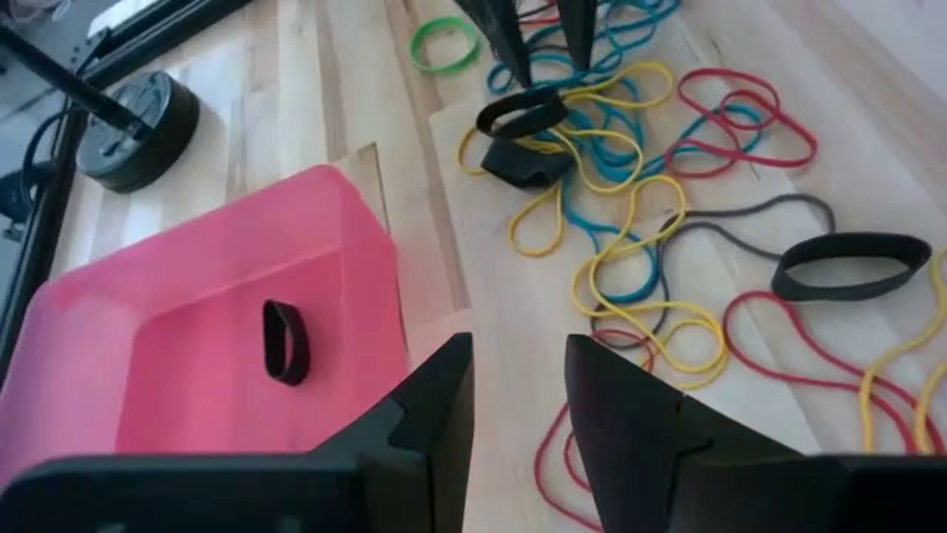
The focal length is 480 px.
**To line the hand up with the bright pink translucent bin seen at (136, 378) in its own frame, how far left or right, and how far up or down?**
left by 26.4 centimeters; down by 14.0 centimeters

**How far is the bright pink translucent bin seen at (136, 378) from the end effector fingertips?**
36.3 centimeters

